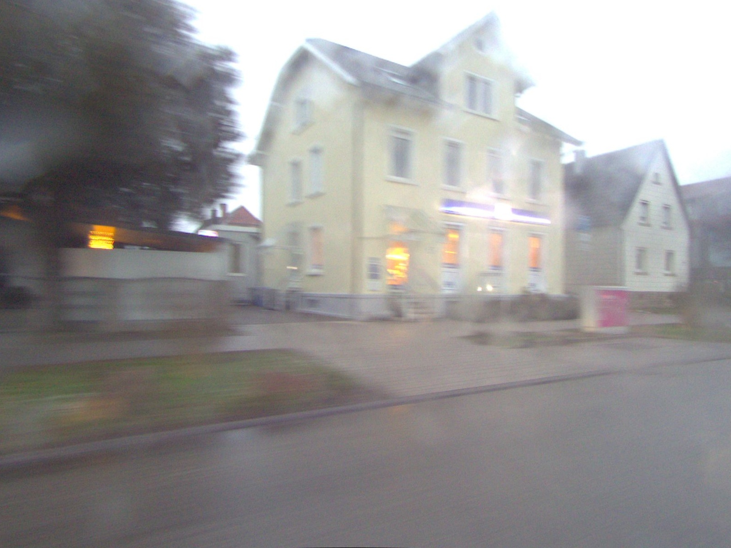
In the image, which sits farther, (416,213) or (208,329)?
(416,213)

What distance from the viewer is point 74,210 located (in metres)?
10.9

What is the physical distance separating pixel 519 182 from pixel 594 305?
9.46m

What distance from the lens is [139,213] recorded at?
16648mm

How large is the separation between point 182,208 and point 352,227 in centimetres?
795

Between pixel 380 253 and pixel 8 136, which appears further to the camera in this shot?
pixel 380 253

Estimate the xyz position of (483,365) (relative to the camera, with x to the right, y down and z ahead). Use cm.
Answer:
(224, 168, 860)

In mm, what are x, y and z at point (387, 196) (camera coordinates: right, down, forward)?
(853, -2923, 17729)

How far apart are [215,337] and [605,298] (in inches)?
476

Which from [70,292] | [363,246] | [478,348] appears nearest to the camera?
[478,348]

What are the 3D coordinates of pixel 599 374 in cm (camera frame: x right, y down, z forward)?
(434, 179, 843)

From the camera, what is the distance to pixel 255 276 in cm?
2744

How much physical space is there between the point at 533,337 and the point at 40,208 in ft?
40.8

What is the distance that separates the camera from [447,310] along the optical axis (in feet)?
59.9

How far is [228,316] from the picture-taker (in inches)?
270

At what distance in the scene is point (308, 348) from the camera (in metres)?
9.69

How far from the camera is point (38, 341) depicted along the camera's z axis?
1049 cm

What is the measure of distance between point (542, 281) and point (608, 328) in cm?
880

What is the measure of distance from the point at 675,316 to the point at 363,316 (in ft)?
33.6

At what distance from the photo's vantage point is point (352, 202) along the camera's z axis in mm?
17452

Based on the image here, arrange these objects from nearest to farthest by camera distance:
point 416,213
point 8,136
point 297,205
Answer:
point 8,136, point 416,213, point 297,205

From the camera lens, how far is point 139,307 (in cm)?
1228

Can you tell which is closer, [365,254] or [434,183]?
[365,254]
